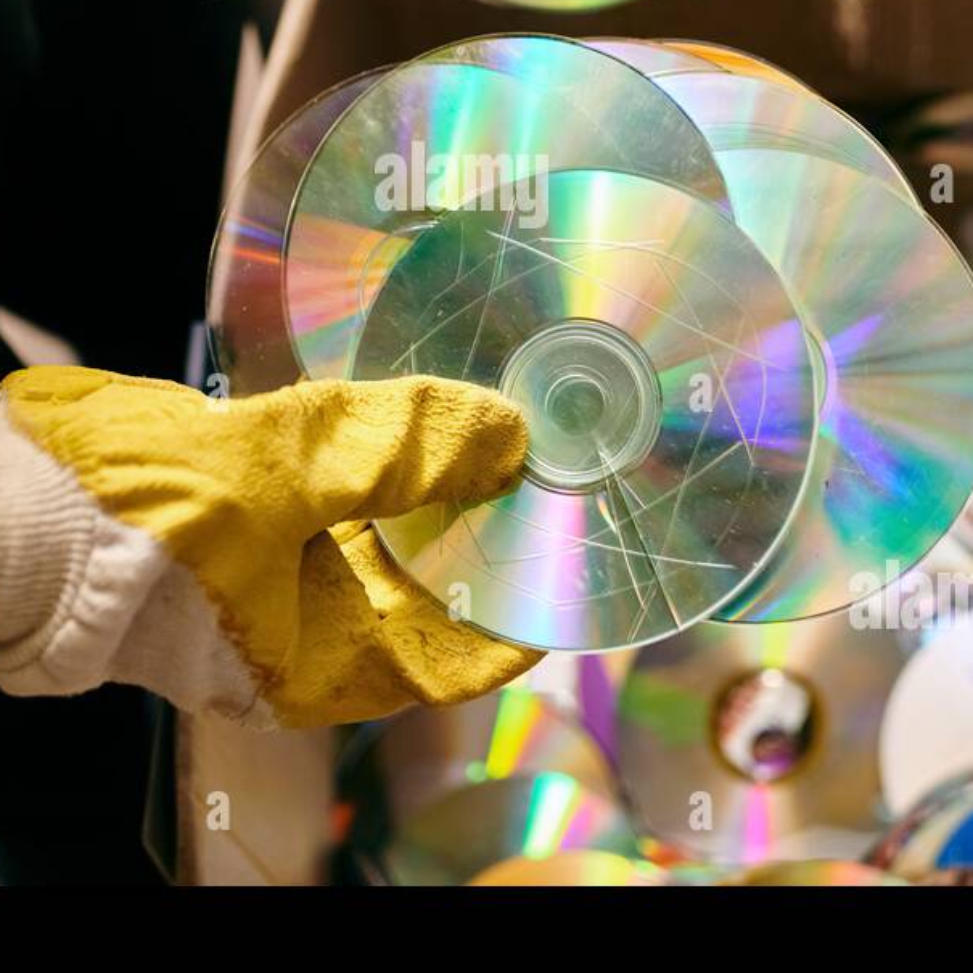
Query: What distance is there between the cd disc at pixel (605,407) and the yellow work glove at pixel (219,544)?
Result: 0.110m or so.
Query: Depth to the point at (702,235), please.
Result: Estimated at 0.522m.
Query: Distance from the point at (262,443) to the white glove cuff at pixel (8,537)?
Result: About 0.068m apart.
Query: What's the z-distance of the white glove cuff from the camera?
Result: I'd say 0.494m.
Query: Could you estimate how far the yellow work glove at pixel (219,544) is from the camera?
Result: 0.507m or so.
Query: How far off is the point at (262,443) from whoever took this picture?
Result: The point at (262,443) sits about 0.517m away.
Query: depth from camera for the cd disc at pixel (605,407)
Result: About 0.543m from the camera.
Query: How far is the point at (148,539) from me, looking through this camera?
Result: Close to 0.498m.
